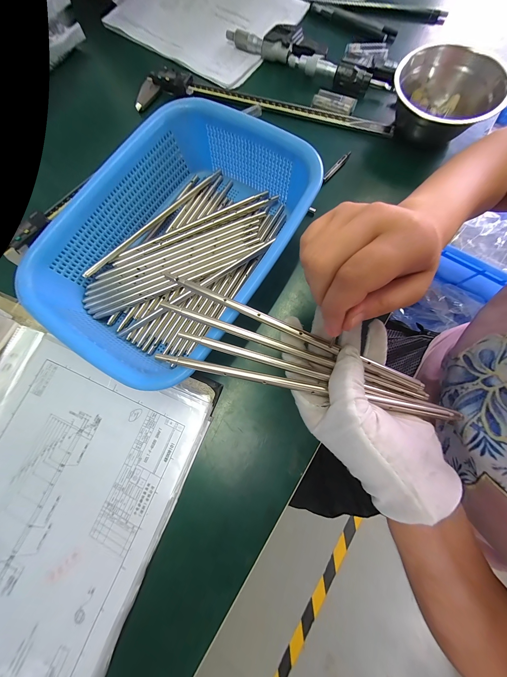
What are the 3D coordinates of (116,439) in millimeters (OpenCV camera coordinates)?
(-143, 105, 230)

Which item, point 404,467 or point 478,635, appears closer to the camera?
point 404,467

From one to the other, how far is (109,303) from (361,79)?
18.11 inches

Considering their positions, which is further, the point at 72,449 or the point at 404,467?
the point at 72,449

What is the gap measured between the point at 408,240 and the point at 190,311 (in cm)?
15.1

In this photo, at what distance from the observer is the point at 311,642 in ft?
2.314

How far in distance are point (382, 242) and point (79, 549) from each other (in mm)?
352

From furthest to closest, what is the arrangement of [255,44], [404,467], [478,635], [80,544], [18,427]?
[255,44], [18,427], [80,544], [478,635], [404,467]

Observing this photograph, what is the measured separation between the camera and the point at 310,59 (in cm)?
31.3

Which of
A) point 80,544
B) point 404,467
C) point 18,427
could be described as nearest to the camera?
point 404,467

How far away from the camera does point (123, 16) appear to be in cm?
36.6

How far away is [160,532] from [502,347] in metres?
0.339

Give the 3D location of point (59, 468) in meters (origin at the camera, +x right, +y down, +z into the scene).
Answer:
(-0.199, 0.133, 0.227)

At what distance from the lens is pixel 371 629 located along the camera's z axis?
684 millimetres

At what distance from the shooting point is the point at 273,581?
86.8 cm

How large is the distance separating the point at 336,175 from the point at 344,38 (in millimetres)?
255

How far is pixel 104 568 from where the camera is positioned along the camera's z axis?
0.202 m

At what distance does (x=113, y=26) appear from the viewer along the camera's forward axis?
1.209ft

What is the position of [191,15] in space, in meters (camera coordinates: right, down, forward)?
(-0.104, -0.540, 0.371)

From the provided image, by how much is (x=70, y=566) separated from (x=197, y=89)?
608 mm

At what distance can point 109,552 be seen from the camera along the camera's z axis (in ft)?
0.671

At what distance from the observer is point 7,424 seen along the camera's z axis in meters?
0.239

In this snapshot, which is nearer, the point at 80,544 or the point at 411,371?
the point at 80,544
